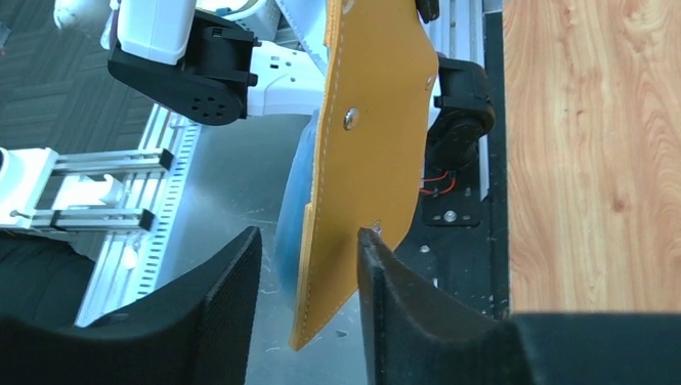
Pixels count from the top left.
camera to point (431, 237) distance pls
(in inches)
Somewhere near 21.4 inches.
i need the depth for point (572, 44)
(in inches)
Roughly 23.8 inches.
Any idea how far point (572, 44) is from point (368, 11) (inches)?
Roughly 23.4 inches in a straight line.
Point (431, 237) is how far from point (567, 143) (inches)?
About 8.0 inches apart.
